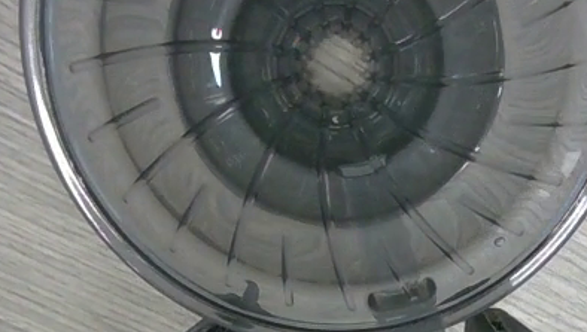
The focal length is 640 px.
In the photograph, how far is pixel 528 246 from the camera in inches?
4.73

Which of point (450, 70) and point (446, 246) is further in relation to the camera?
point (450, 70)

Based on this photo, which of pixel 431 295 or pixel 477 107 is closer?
pixel 431 295

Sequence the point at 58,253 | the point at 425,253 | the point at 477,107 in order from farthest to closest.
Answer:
the point at 58,253 → the point at 477,107 → the point at 425,253

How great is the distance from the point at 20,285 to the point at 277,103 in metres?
0.100

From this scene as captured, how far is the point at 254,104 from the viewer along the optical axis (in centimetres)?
18.3

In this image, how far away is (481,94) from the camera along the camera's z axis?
16.5 cm

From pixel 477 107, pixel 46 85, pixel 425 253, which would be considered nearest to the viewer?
pixel 46 85

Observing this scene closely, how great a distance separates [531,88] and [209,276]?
0.085m

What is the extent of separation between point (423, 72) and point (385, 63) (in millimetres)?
12

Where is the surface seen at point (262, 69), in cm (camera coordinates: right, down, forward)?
(-0.8, -2.6, 18.3)

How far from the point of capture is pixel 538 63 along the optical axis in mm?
146

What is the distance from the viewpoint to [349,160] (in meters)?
0.180

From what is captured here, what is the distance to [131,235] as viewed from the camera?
12.6 centimetres

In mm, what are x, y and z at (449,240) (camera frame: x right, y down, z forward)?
(35, 17, 141)

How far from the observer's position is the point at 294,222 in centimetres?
16.6

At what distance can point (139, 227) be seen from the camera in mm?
130

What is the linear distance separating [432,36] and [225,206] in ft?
0.237

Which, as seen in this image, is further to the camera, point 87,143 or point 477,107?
point 477,107

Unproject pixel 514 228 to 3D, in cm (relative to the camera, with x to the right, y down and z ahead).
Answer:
(4.5, 1.3, 12.7)

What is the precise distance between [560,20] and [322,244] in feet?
0.246

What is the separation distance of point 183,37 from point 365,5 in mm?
51

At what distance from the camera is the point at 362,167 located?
17.8 cm
